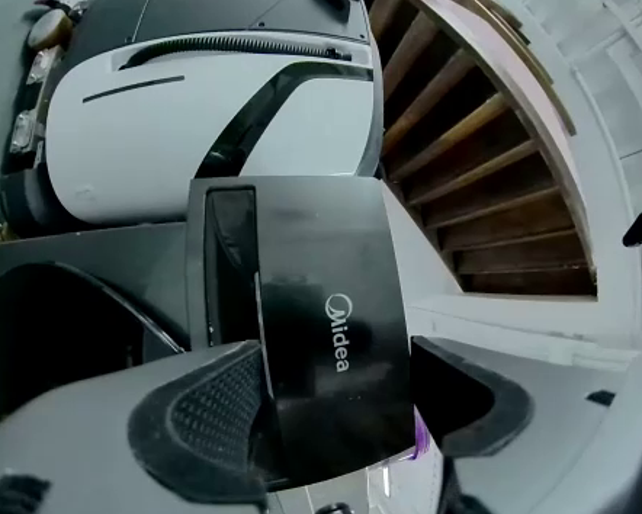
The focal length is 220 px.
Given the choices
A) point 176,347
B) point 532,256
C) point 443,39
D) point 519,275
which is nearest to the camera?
point 176,347

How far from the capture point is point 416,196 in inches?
63.92

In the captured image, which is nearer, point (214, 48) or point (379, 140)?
point (214, 48)

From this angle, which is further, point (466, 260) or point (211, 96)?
point (466, 260)

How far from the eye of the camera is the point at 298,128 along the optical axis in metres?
0.410

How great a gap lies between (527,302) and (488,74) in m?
1.429

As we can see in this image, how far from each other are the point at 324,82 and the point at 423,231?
66.20 inches

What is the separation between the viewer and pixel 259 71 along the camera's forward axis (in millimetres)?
344

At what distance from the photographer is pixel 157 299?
0.215 meters

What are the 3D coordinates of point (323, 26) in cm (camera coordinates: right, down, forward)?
(-0.2, -53.3, 35.0)

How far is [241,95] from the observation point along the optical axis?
1.144 ft

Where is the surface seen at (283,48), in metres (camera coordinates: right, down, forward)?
(-0.085, -0.438, 0.342)

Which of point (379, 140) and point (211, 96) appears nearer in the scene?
point (211, 96)

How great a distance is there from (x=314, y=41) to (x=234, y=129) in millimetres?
279

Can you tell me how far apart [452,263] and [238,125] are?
6.743ft

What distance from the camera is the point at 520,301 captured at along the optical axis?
3.973 ft

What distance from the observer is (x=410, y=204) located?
5.636ft

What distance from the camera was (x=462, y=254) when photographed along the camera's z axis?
176.0cm

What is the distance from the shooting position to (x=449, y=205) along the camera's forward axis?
4.849 ft

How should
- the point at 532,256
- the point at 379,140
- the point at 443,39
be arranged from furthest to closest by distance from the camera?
the point at 532,256 > the point at 443,39 > the point at 379,140

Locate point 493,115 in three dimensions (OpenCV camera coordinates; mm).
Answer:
(902, -722, 812)

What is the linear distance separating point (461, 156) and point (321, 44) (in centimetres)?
117.6

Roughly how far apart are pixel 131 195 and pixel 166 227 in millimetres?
233
